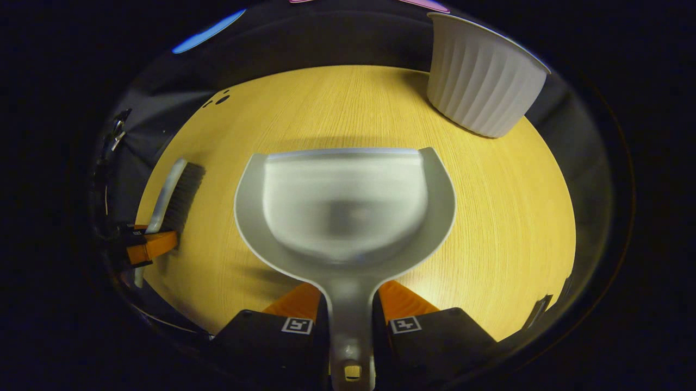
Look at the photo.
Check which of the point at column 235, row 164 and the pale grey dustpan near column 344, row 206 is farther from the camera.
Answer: point at column 235, row 164
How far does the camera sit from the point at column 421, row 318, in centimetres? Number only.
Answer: 6.3
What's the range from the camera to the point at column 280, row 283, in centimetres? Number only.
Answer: 16.3
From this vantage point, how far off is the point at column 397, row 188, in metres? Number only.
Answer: 0.174
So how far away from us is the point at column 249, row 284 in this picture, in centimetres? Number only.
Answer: 16.2
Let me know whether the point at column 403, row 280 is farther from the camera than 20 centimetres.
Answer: Nope.
